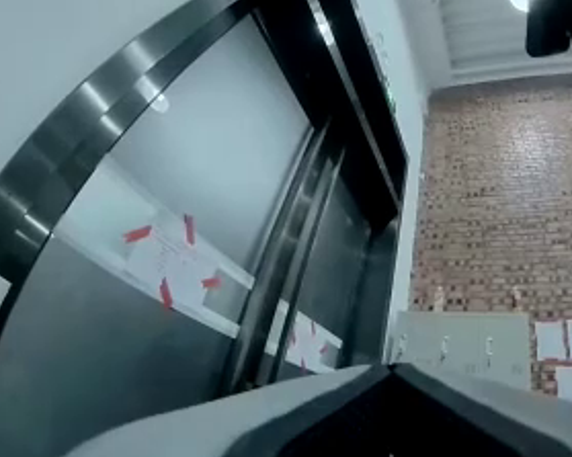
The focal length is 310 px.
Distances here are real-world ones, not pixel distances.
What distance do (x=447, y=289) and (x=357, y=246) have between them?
0.893 m

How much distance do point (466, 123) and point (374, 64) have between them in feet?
7.513

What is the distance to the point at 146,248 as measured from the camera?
0.940 meters

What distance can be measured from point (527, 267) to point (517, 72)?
12.358 feet

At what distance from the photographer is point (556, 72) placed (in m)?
3.263

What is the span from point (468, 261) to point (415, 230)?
64.8cm

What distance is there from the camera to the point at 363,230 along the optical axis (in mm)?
2298

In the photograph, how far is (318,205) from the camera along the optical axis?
5.424ft

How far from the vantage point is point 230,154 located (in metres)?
1.245

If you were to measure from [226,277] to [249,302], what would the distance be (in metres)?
0.137

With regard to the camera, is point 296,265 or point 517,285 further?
point 517,285

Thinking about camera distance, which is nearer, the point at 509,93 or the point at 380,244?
the point at 380,244

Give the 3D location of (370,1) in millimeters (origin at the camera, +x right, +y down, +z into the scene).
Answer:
(643, -2142, 2433)

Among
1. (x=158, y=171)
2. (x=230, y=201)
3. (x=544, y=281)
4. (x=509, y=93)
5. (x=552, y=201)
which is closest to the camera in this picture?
(x=158, y=171)

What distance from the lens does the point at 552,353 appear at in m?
1.505

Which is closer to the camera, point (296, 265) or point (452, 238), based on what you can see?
point (296, 265)

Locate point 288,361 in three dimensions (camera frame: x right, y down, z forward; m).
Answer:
(-0.013, 0.627, 1.437)

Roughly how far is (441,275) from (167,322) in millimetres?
2200

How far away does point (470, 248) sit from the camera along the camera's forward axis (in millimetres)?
2374

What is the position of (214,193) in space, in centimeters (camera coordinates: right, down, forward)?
(-26.2, -12.5, 117.1)

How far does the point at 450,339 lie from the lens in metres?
1.700

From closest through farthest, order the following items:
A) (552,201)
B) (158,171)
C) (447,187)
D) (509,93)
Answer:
(158,171)
(552,201)
(447,187)
(509,93)

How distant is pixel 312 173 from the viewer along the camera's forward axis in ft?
5.418
